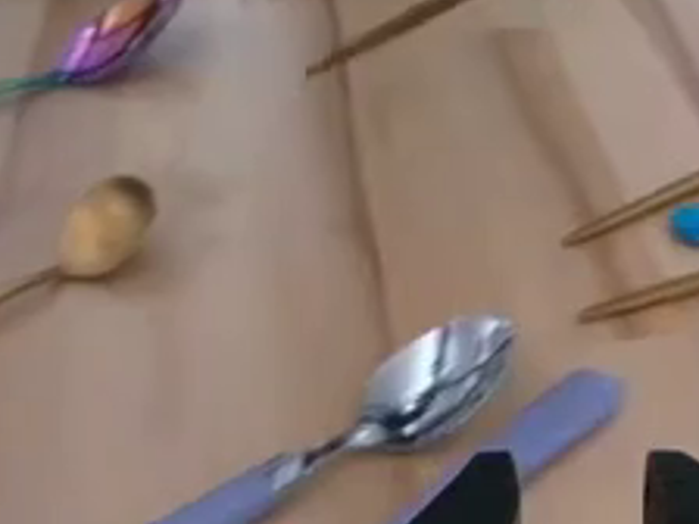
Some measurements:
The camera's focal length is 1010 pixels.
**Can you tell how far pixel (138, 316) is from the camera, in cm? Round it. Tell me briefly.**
Measured from the camera, pixel (138, 316) is 35 centimeters away.

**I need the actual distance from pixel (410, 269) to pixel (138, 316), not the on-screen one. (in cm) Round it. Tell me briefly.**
Straight-line distance, pixel (410, 269) to pixel (138, 316): 9 centimeters.

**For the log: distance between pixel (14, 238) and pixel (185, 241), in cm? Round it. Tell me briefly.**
The straight-line distance between pixel (14, 238) and pixel (185, 241) is 6 centimeters.

